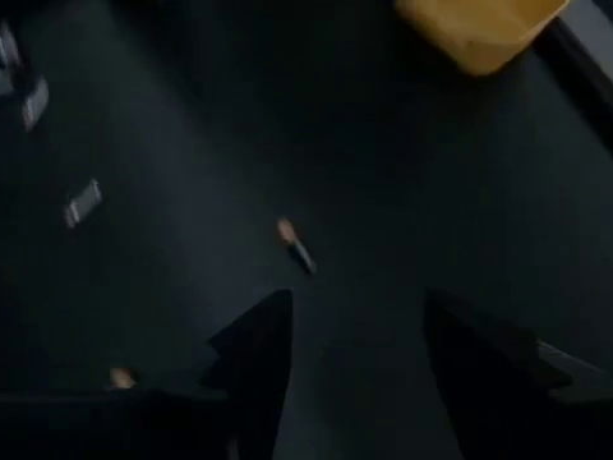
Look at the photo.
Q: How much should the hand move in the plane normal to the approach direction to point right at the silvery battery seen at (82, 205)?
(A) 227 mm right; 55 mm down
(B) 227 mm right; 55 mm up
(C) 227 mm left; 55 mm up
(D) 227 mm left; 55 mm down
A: D
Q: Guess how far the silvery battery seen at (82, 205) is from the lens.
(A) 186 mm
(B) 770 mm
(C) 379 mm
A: C
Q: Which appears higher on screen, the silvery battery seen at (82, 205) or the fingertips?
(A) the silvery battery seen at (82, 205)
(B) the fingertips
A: A
